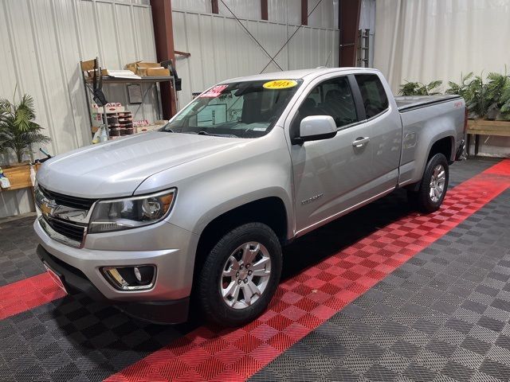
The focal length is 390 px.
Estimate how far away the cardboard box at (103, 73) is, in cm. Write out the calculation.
Edge pixels: (87, 74), (107, 72)
Real size ≈ 31.5 cm
Size in pixels = √((107 - 87)² + (74 - 72)²) = 20 px
Distance from the camera = focal length × real size / size in pixels = 390 × 31.5 / 20 = 614.2 cm
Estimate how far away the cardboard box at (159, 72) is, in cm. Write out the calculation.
Edge pixels: (146, 71), (169, 71)
Real size ≈ 39.2 cm
Size in pixels = 169 - 146 = 23 px
Distance from the camera = focal length × real size / size in pixels = 390 × 39.2 / 23 = 664.7 cm
